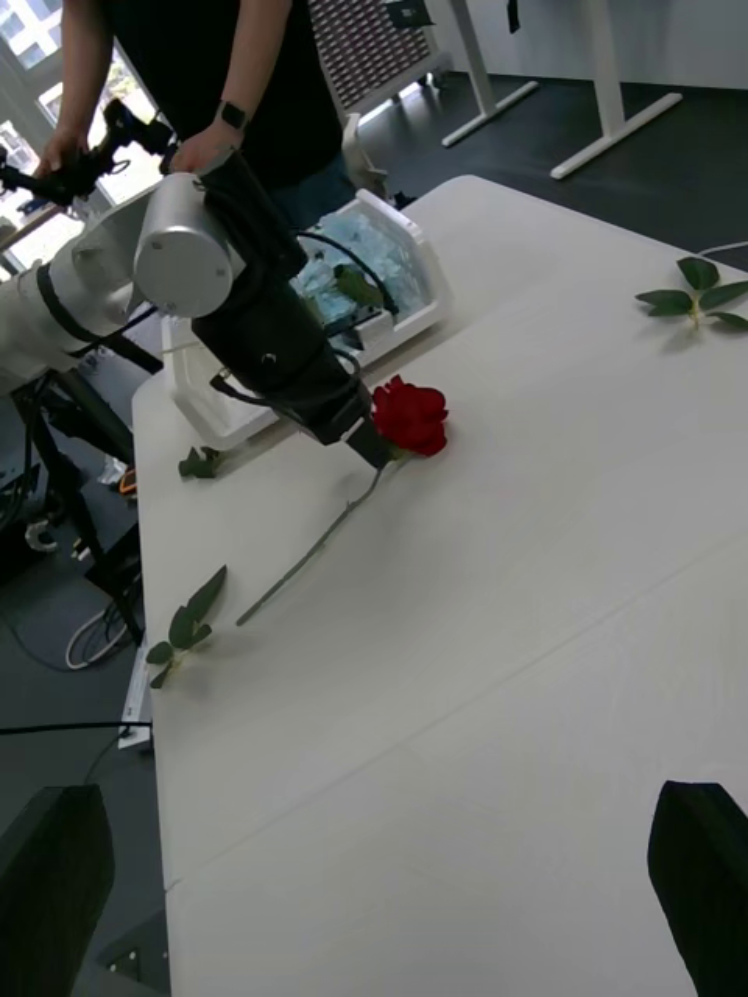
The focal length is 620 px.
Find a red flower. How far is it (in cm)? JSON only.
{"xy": [405, 416], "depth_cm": 62.3}
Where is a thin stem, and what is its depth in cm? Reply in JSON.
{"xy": [351, 507], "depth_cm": 64.7}
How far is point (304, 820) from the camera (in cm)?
44.7
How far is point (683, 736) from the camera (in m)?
0.373
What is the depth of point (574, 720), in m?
0.407
